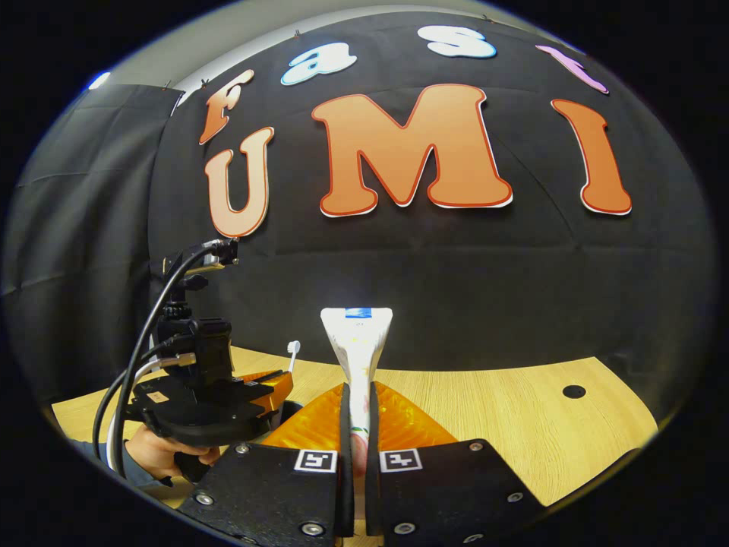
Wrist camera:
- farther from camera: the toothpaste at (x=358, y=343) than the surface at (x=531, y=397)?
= no
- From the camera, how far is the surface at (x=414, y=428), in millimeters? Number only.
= 84
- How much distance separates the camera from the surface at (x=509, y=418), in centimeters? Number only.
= 27.3
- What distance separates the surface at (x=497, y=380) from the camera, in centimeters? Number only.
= 40.0
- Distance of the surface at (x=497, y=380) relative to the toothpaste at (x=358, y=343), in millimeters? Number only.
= 422
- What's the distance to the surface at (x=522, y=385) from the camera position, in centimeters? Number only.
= 35.7
